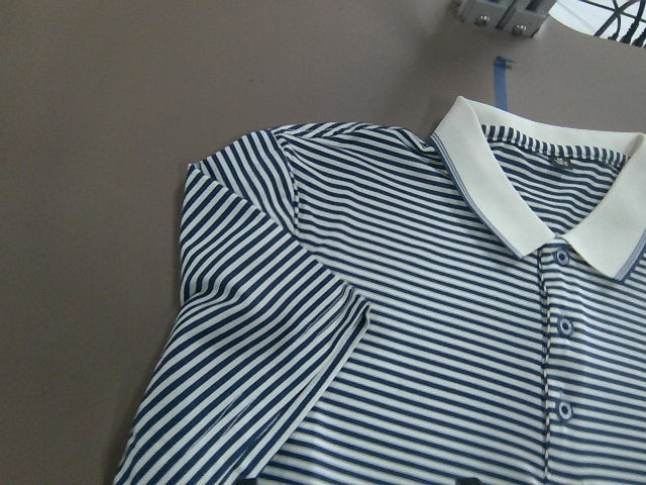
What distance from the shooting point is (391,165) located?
1.025 ft

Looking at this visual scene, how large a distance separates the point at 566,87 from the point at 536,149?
0.081 meters

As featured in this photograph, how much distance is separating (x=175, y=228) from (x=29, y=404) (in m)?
0.110

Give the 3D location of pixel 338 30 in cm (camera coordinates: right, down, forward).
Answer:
(1.1, -16.0, 35.0)

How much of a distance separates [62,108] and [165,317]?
14.3 centimetres

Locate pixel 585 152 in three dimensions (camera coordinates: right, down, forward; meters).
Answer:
(0.196, -0.069, 0.350)

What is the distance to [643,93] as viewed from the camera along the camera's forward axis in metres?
0.397

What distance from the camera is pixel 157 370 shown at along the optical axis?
0.227 metres

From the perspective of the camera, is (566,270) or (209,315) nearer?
(209,315)

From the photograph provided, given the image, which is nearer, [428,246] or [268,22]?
[428,246]

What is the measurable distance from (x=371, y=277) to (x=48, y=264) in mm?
175

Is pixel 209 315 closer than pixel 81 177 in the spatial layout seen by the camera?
Yes

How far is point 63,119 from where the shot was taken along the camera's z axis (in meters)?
0.276

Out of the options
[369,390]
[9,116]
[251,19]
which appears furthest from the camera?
[251,19]

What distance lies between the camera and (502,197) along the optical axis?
315 mm

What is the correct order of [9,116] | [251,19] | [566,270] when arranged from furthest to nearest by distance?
1. [251,19]
2. [566,270]
3. [9,116]

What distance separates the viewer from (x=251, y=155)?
11.25 inches

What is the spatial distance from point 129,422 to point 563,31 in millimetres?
442

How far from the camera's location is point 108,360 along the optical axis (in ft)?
0.764

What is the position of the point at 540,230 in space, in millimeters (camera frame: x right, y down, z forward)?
(145, -10, 314)

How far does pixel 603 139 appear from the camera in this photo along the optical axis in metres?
0.357

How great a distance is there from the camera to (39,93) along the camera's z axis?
0.279 meters

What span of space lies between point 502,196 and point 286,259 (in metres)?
0.156
